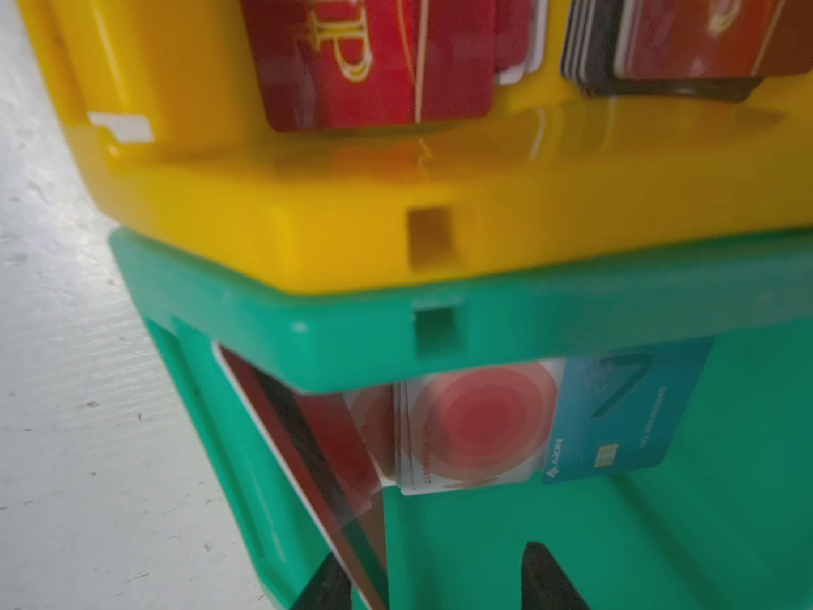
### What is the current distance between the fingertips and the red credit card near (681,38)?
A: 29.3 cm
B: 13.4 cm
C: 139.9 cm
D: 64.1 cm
B: 13.4 cm

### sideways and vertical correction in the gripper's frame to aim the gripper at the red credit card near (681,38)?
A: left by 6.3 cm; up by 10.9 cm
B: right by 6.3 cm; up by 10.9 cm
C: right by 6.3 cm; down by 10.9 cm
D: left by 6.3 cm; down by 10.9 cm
B: right by 6.3 cm; up by 10.9 cm

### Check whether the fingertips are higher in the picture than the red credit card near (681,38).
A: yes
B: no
B: no

